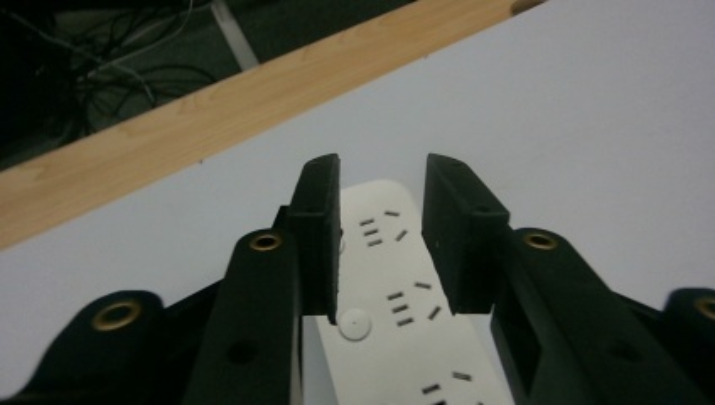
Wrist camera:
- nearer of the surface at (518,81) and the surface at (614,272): The surface at (614,272)
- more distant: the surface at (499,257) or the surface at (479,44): The surface at (479,44)
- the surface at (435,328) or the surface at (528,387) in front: The surface at (528,387)
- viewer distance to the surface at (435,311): 17.2 centimetres
